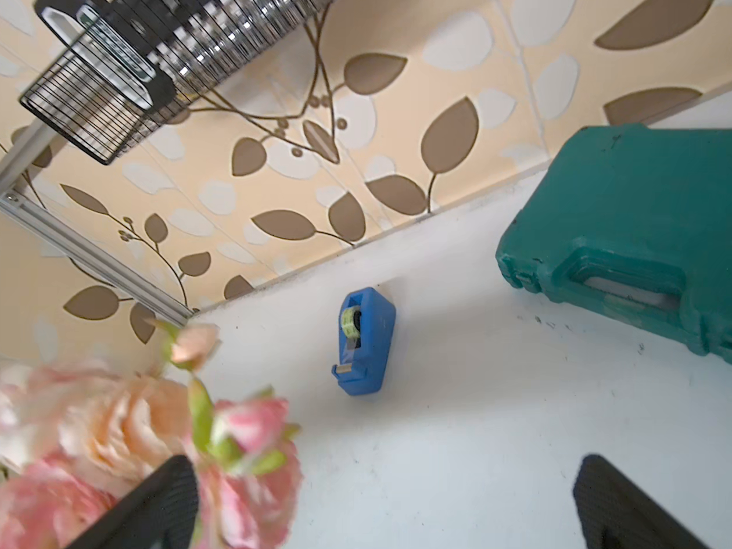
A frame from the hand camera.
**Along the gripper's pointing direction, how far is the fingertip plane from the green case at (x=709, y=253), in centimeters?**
About 19.6 cm.

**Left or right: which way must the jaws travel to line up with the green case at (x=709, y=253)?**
For the green case at (x=709, y=253), it's right.

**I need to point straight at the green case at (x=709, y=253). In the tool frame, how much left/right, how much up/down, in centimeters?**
It's 23.6 cm to the right and 3.7 cm down in the gripper's frame.

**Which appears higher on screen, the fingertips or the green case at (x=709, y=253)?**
The green case at (x=709, y=253) is higher in the 2D image.

